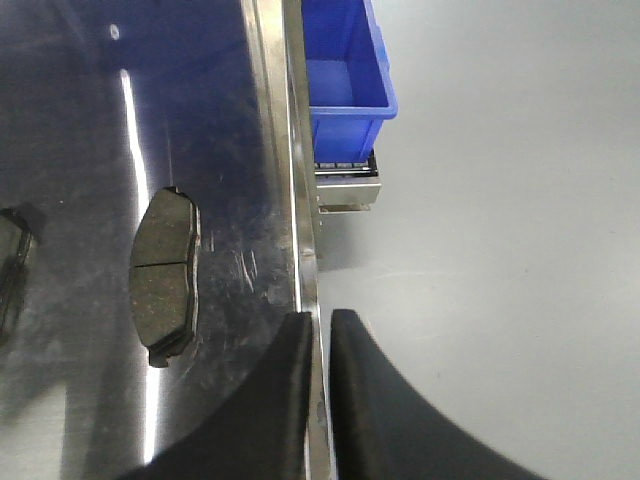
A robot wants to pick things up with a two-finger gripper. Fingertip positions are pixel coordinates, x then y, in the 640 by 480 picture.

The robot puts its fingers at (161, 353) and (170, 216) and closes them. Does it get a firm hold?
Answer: No

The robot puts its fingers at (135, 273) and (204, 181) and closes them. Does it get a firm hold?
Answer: No

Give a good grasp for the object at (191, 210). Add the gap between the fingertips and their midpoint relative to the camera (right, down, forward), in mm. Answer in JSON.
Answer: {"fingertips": [[116, 271], [217, 264]], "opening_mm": 60, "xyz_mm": [-93, 26, 297]}

